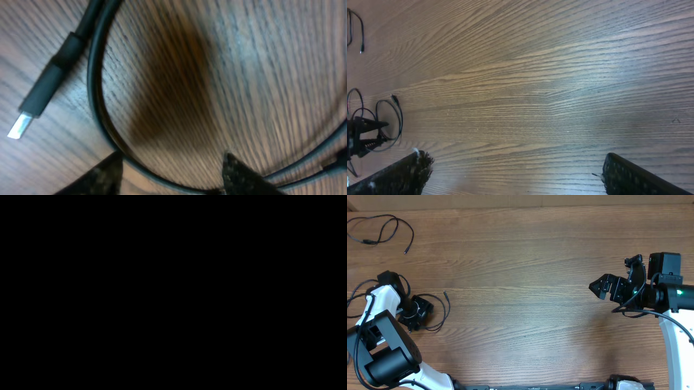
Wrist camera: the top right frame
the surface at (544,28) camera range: 11.8 inches
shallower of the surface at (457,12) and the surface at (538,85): the surface at (538,85)
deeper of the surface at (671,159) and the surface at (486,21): the surface at (486,21)
